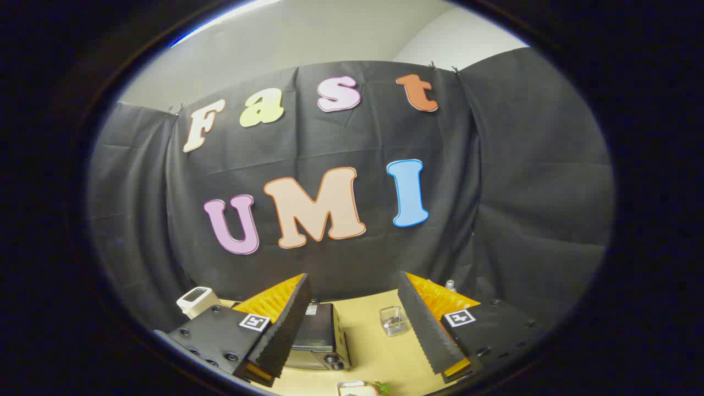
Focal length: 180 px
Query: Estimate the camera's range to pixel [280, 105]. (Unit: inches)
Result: around 26.6 inches
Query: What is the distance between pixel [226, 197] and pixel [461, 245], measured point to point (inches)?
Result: around 48.3 inches
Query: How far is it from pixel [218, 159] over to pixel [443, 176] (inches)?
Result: around 43.2 inches
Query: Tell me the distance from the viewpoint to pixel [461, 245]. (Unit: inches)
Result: around 33.5 inches
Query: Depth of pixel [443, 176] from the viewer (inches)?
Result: around 31.1 inches
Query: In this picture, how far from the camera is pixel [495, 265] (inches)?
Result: around 27.4 inches
